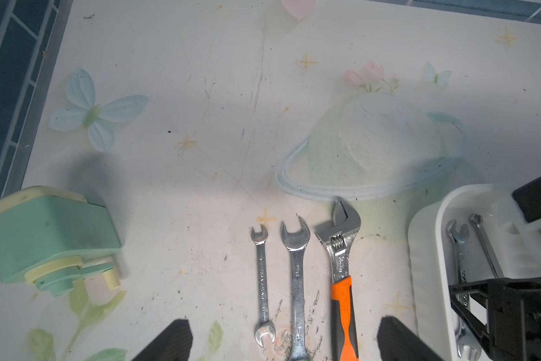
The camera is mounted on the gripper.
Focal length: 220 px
<question>Which side of the fingers is the orange-handled adjustable wrench at column 340, row 275 on, and how far over, in centimetres?</question>
<answer>To be in line with the orange-handled adjustable wrench at column 340, row 275, the fingertips should slide 6.6 cm to the right.</answer>
<question>How far past the fingertips, in the pointing direction, is the orange-handled adjustable wrench at column 340, row 275, in centimetres?</question>
<answer>Along the tool axis, the orange-handled adjustable wrench at column 340, row 275 sits beyond the tool tip by 12.4 cm.</answer>
